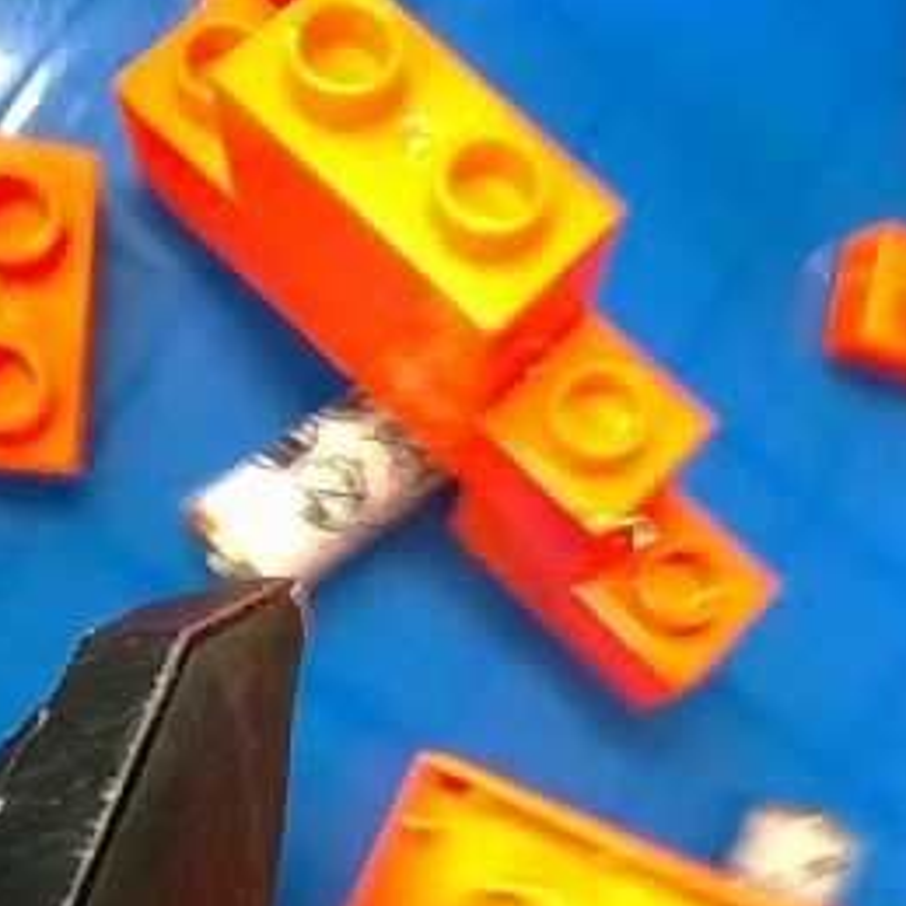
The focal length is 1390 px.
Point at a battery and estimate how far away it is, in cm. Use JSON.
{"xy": [344, 470], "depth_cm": 14.9}
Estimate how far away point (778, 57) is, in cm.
18.3
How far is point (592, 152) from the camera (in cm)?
17.2
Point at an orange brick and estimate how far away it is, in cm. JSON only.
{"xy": [12, 208], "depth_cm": 13.8}
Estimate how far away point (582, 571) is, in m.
0.14
